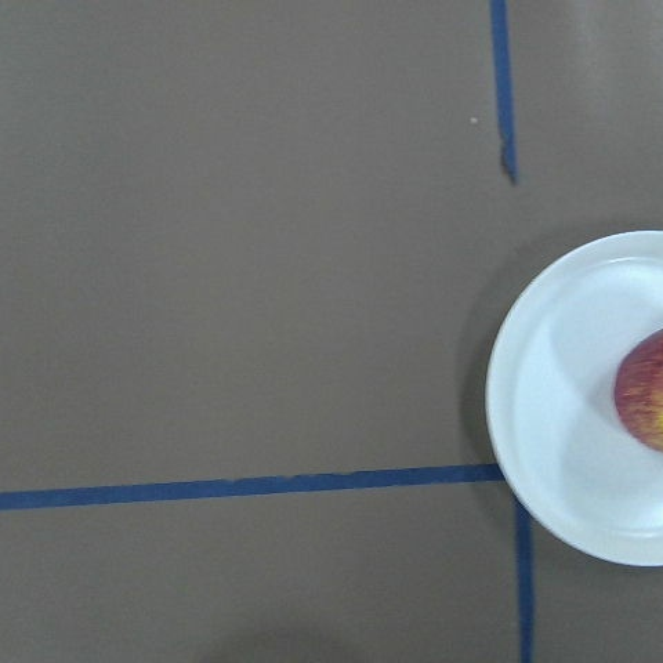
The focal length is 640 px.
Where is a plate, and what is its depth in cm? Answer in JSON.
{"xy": [627, 503], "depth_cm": 37.0}
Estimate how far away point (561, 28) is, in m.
0.397
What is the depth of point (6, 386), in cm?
37.3
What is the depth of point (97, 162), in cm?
38.3
